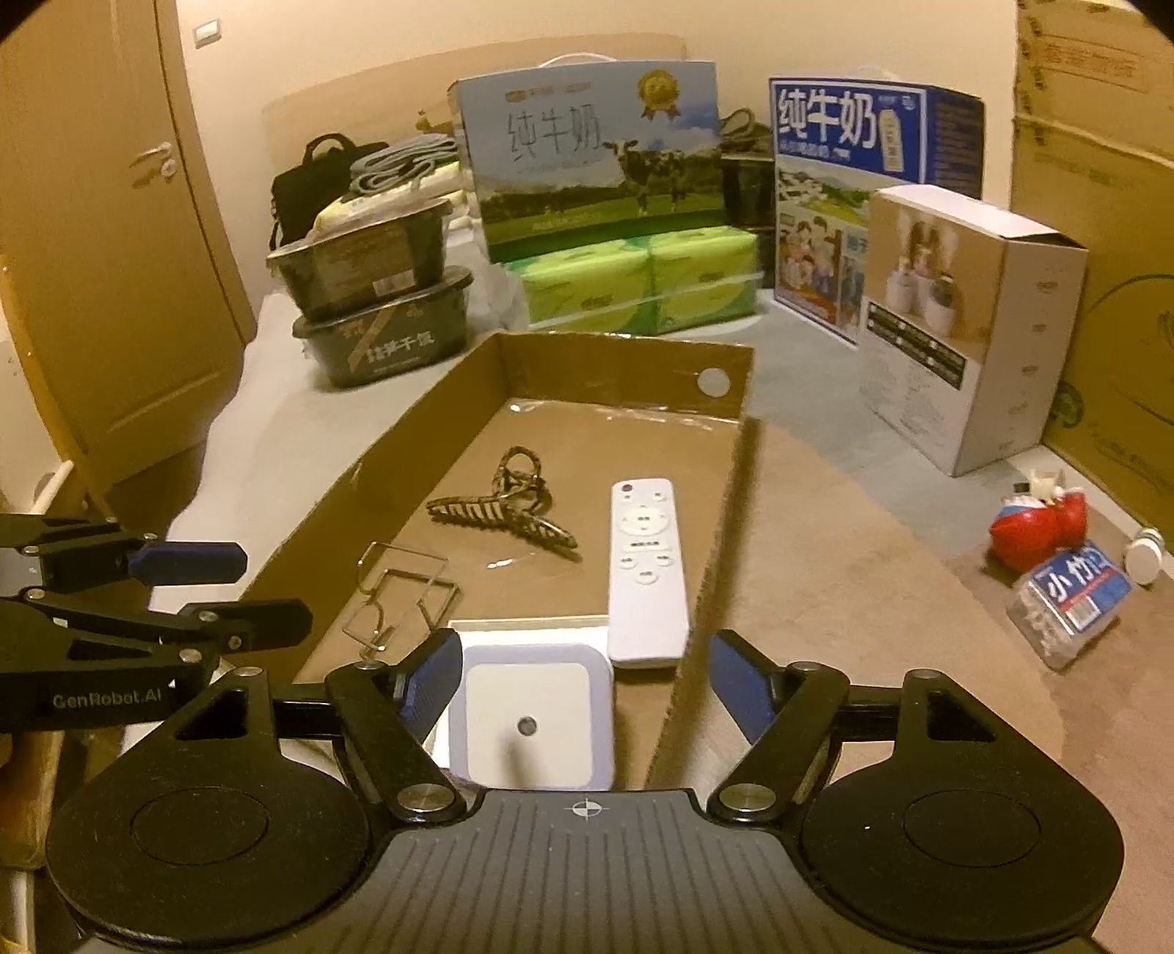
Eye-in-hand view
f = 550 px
Question: Direction check: does moving the shallow cardboard box at pixel (624, 359) to the red toy mean going left or right in the image?
A) left B) right
Answer: B) right

Question: For a robot that picked up the white square night light, which way would it carry it to reach the red toy, left or right in the frame?
A) left B) right
Answer: B) right

Question: Choose right or left: which side of the white product box at pixel (968, 323) is the shallow cardboard box at pixel (624, 359) on in the image?
A) left B) right
Answer: A) left

Question: Does the shallow cardboard box at pixel (624, 359) lie closer to the camera than the white product box at pixel (968, 323), or farther from it?
A) closer B) farther
Answer: B) farther

Question: In terms of the image's left and right, which way does the white remote go to reach the red toy?
A) right B) left
Answer: A) right

Question: The white square night light is the target. Does the shallow cardboard box at pixel (624, 359) need to go farther from the camera or closer to it to reach it? Choose one.
A) farther B) closer
Answer: B) closer

